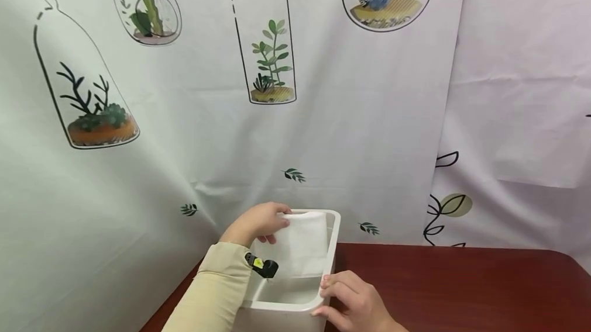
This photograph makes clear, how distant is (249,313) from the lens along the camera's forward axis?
430 mm

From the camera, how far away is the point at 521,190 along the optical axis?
58.9 cm

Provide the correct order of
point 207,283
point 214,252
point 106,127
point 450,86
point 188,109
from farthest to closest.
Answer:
point 188,109
point 450,86
point 106,127
point 214,252
point 207,283

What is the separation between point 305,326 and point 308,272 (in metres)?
0.17

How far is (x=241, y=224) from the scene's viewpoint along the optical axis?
48.1 cm

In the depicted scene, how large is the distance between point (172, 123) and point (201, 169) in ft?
0.48

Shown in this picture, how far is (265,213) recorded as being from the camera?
513 mm

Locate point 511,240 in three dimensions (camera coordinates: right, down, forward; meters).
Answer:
(0.554, 0.213, 0.642)

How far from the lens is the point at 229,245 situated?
426 mm

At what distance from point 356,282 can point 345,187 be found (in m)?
0.34

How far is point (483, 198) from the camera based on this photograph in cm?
64.0

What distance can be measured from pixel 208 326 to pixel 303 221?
11.21 inches

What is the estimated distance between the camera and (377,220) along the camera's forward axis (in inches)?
28.90

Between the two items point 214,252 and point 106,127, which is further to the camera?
point 106,127

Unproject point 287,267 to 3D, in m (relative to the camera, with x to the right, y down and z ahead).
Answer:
(-0.018, 0.249, 0.584)

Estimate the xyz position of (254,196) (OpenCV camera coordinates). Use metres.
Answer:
(-0.117, 0.098, 0.778)

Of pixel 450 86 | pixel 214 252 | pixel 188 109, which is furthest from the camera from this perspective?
pixel 188 109

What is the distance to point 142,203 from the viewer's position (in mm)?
580

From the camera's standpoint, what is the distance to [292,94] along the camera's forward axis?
630mm

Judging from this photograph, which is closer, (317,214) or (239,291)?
(239,291)

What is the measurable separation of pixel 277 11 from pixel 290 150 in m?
0.33

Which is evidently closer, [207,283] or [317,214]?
[207,283]

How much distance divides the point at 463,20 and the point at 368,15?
0.18 metres
